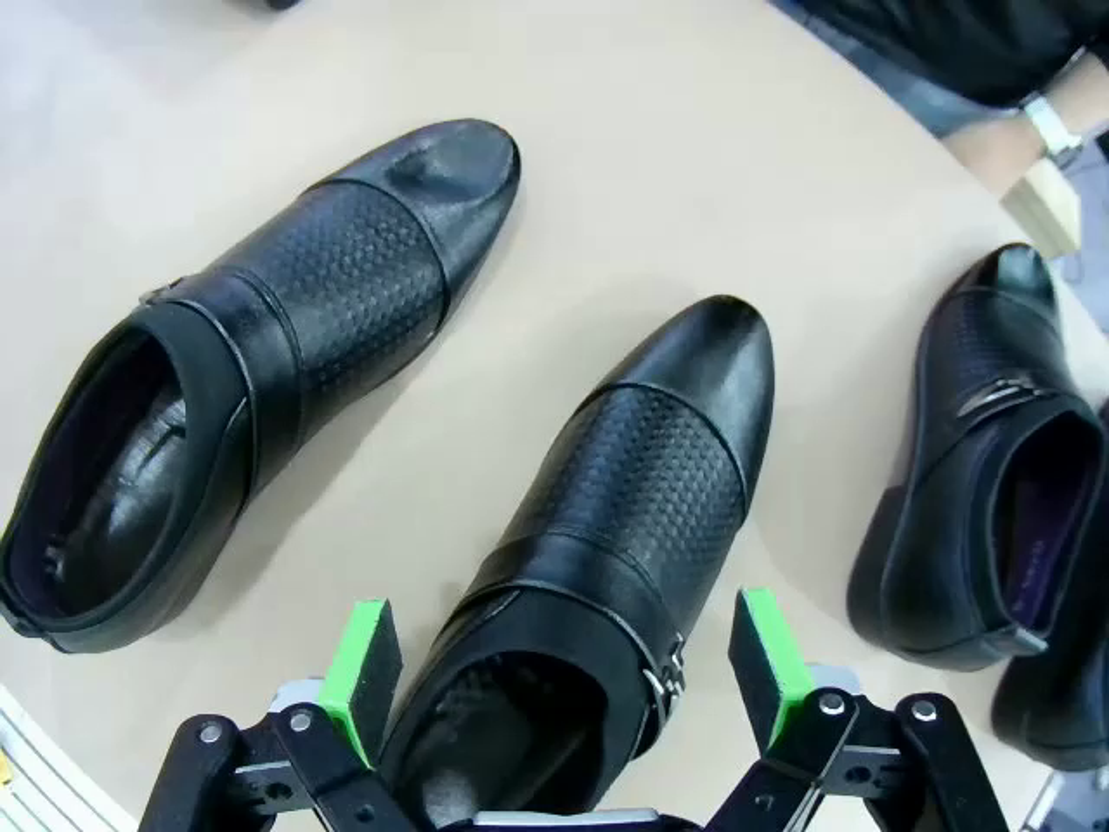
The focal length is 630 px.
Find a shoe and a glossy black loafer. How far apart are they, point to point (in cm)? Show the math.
Shoe: at (236, 359), depth: about 16.6 cm
Glossy black loafer: at (548, 683), depth: about 17.8 cm
Gap in the image plane: about 13.1 cm
Depth gap = 17.8 - 16.6 = 1.2 cm
Total distance = sqrt(gap in the image plane^2 + depth gap^2) = sqrt(13.1^2 + 1.2^2) = 13.2 cm
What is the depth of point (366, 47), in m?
0.28
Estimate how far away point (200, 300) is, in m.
0.17
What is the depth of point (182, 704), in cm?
22.7
